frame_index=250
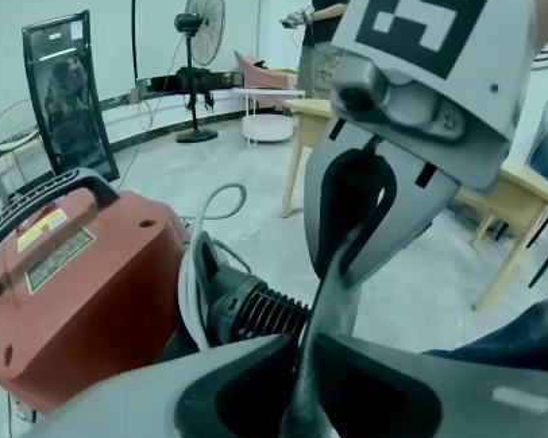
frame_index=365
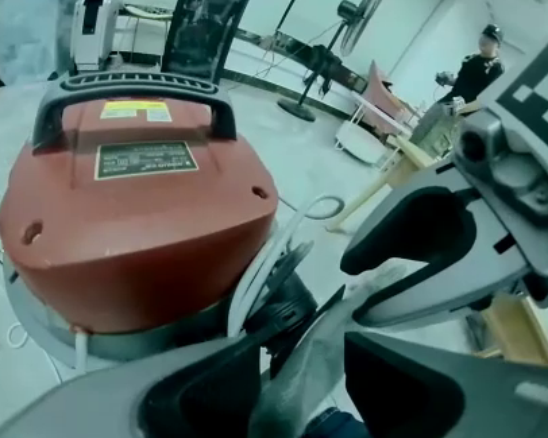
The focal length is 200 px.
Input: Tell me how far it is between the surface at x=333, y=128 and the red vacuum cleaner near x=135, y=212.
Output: 235.8cm
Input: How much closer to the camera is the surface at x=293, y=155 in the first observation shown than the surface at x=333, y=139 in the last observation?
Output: 109.3cm
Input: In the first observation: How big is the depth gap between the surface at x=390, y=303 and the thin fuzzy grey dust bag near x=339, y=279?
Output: 42.0cm
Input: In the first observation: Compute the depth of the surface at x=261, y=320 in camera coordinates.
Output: 12.9cm
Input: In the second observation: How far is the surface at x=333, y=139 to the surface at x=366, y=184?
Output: 67.4cm
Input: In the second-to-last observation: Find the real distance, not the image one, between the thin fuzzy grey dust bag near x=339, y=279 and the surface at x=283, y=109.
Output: 322.9cm
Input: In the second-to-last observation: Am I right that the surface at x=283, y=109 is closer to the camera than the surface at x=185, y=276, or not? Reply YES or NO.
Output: NO
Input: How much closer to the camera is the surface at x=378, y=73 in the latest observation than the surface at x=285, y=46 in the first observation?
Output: 71.5cm
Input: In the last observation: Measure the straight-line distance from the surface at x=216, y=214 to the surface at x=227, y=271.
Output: 3.7cm
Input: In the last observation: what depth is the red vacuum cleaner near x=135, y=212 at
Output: 9.2cm
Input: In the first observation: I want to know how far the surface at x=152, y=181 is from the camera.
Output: 121.1cm
